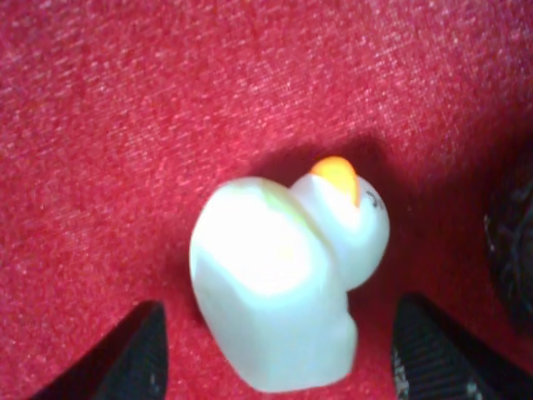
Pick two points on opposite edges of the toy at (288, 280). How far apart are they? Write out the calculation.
Real size ~ 4.0 cm
Edges: (198, 301), (379, 259)
Size in pixels = sqrt((379 - 198)**2 + (301 - 259)**2) = 186 px
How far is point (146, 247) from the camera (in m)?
0.133
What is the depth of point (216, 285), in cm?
10.3
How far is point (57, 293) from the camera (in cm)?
14.1
